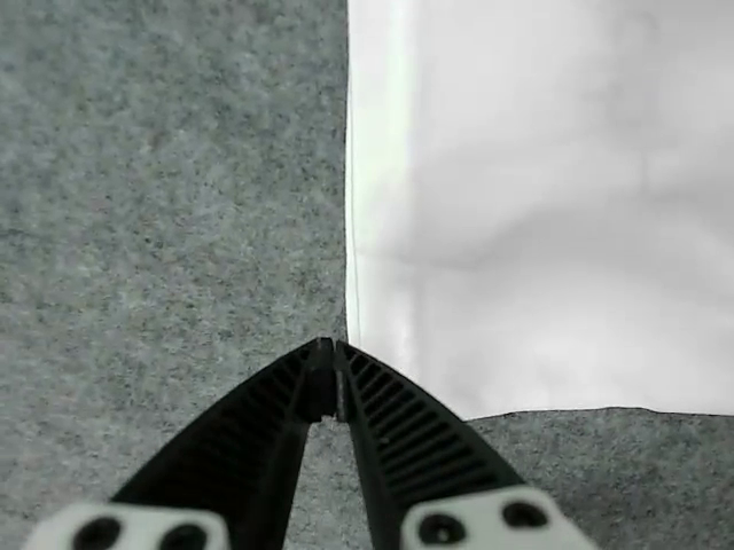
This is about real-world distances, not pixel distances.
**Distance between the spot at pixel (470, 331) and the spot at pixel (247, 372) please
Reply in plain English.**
They're about 8.0 centimeters apart.

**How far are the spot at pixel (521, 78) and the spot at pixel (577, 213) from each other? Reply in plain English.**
Estimated: 4.5 centimeters.

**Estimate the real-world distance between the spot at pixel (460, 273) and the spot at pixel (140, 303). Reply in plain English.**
That's roughly 10.6 centimeters.

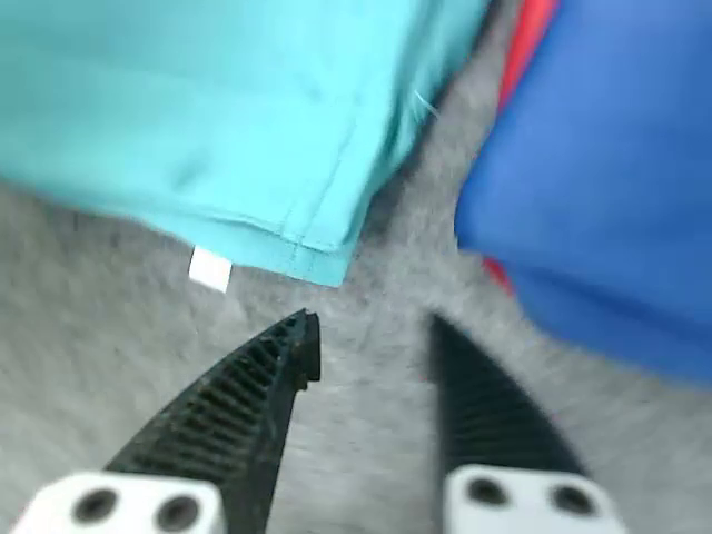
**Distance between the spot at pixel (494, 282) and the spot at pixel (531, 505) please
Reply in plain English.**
They're about 12.6 centimeters apart.

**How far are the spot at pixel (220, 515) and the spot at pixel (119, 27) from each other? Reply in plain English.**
Estimated: 15.8 centimeters.

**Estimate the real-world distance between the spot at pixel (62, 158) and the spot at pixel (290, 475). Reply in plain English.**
That's roughly 15.2 centimeters.

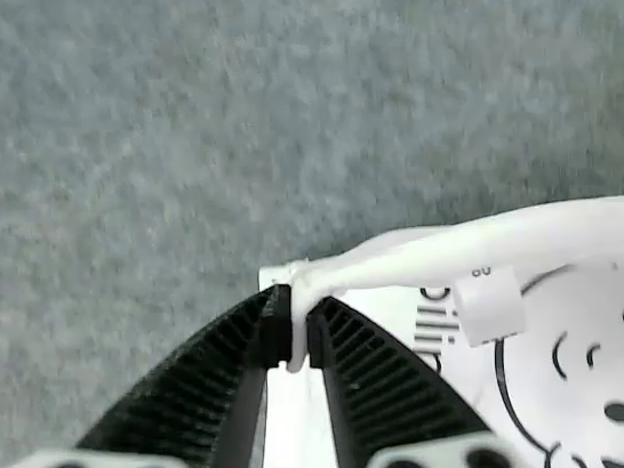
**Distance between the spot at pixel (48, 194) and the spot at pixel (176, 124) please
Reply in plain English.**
They're about 6.9 centimeters apart.

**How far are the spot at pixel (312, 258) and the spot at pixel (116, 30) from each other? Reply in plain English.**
Estimated: 14.2 centimeters.

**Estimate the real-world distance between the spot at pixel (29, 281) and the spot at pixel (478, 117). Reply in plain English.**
That's roughly 21.7 centimeters.

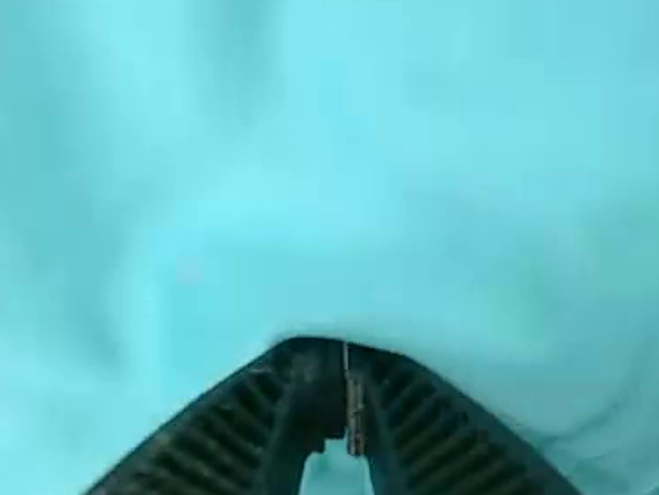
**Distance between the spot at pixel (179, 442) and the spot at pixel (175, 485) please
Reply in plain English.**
They're about 0.8 centimeters apart.

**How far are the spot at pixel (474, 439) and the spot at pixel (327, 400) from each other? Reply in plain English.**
Estimated: 2.8 centimeters.

